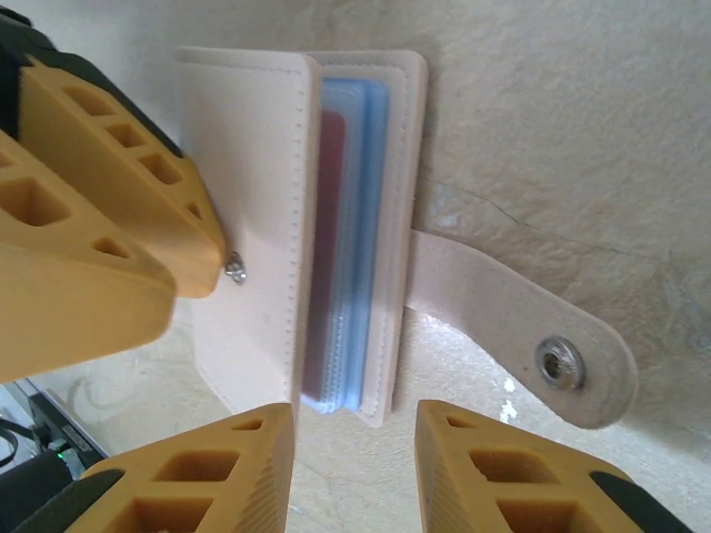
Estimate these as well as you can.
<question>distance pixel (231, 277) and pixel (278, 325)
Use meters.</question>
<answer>0.022</answer>
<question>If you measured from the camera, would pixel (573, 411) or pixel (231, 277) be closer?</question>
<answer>pixel (573, 411)</answer>
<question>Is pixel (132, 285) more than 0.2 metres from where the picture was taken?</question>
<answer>no</answer>
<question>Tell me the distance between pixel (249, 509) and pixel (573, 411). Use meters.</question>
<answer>0.064</answer>
